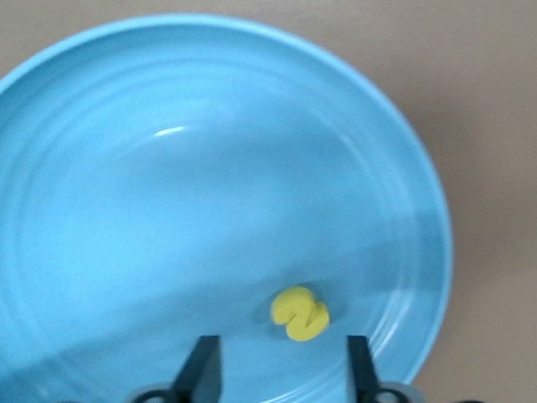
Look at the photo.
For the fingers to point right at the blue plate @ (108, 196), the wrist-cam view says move up.
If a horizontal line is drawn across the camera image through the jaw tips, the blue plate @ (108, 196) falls above it.
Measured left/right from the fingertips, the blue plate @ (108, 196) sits 0.07 m to the left.
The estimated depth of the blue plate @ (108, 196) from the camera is 0.18 m.
